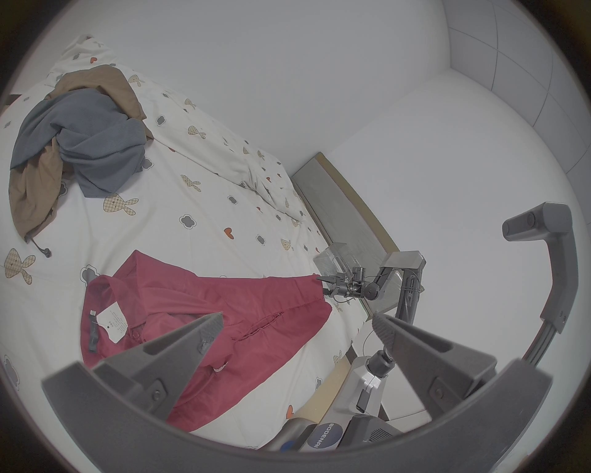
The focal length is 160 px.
[request] What distance separates pixel (324, 216) from pixel (373, 222) in mm? Just the number.
[reply] 407
[request] What's the camera depth reading for pixel (378, 240) in mm? Just the number.
[reply] 1081
[request] farther from camera: pixel (324, 216) or pixel (373, 222)?
[reply] pixel (324, 216)
[request] Does the camera see pixel (391, 224) at a greater distance than pixel (156, 208)?
[reply] Yes
[request] Depth reading at pixel (366, 192) in mm? Just the number.
[reply] 1309
[request] Depth of pixel (429, 187) from the viewer in mm? Just the number.
[reply] 1029
